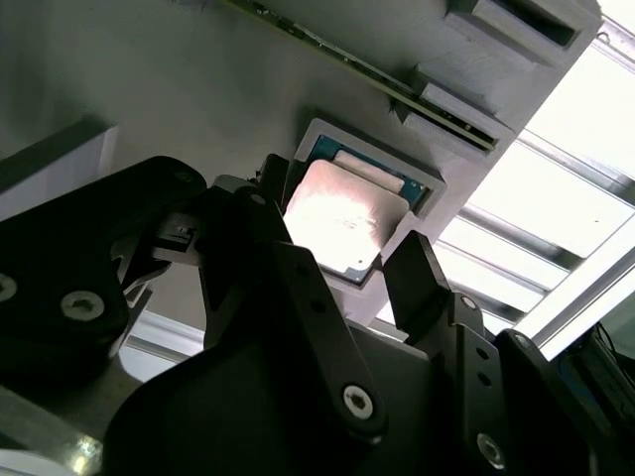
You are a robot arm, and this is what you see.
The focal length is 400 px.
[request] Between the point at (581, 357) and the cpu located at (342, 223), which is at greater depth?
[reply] the point at (581, 357)
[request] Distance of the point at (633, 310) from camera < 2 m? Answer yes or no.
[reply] yes
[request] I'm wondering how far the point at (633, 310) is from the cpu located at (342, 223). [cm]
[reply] 129 cm
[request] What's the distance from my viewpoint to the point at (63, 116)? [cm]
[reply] 15 cm
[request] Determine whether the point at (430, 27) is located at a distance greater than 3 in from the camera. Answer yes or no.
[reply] yes
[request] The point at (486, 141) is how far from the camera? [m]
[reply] 0.12 m
